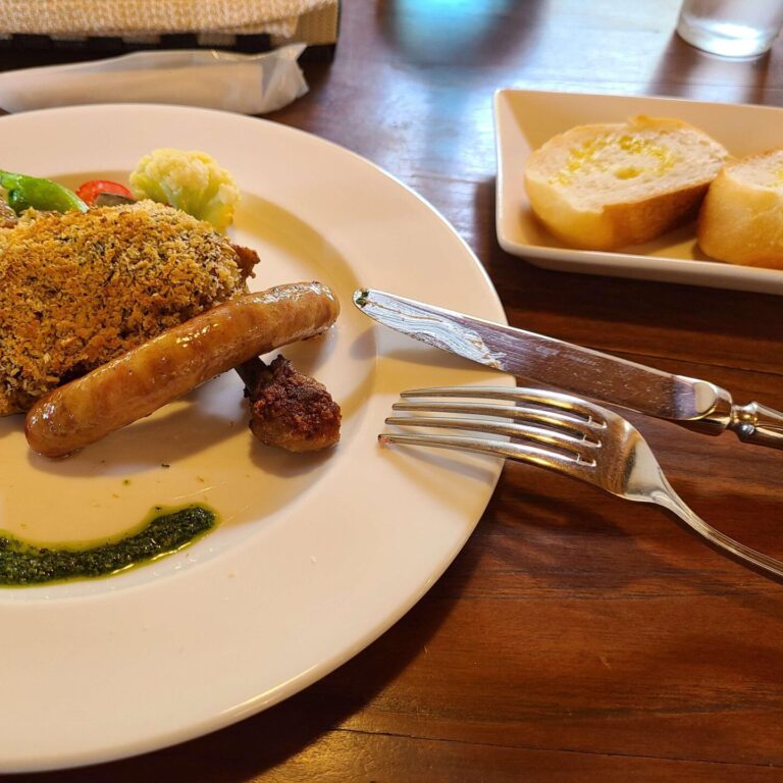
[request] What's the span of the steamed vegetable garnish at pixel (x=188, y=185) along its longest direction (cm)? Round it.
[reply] 4 cm
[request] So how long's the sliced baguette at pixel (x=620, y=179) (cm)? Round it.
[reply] 8 cm
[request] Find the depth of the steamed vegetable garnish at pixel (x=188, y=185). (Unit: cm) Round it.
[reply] 38 cm
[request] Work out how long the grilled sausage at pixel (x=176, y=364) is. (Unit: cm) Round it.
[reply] 11 cm
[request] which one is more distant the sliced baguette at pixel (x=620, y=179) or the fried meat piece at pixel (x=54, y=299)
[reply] the sliced baguette
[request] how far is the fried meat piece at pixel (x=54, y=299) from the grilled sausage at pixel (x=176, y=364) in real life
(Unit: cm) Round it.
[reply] 5 cm
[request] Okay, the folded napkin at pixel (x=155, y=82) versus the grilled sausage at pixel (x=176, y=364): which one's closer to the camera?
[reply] the grilled sausage
